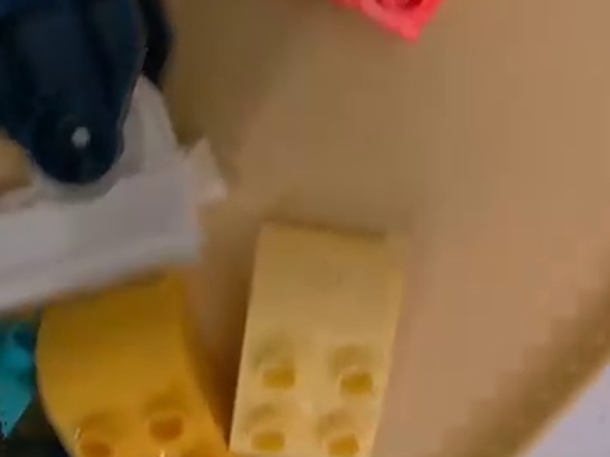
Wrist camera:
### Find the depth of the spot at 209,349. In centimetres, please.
approx. 16.1 centimeters

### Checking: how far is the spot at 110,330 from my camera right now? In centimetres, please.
approx. 14.4 centimeters

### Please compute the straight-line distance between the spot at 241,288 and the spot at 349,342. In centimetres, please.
approx. 3.1 centimeters

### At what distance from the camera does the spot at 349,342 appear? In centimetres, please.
approx. 14.3 centimeters

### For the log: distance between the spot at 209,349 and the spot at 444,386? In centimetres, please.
approx. 6.1 centimeters

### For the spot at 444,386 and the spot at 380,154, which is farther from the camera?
the spot at 444,386

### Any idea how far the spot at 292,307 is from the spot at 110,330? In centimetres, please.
approx. 4.0 centimeters

